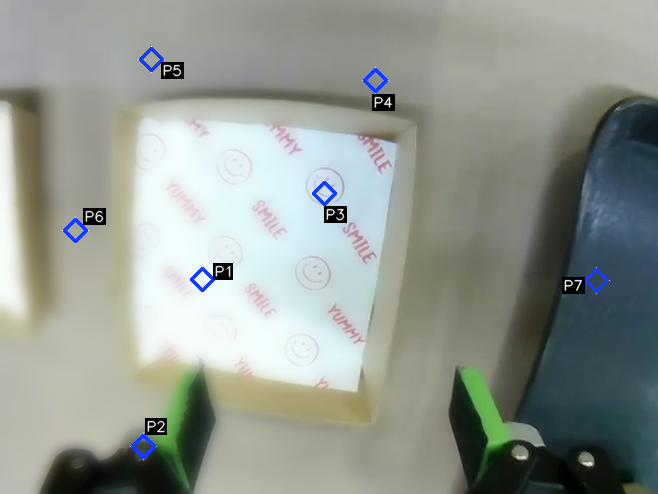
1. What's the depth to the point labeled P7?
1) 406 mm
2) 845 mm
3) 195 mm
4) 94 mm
3
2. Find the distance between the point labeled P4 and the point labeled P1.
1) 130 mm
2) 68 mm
1
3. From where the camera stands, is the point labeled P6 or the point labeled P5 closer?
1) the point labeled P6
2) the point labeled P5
2
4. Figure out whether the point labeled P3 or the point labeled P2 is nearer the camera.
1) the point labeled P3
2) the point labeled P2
2
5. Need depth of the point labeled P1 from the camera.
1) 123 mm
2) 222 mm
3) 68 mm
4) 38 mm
2
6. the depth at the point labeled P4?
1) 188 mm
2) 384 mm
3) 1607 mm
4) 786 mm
1
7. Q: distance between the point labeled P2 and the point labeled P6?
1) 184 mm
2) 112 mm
1
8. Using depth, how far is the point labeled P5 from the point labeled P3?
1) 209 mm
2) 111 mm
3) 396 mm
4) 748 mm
2
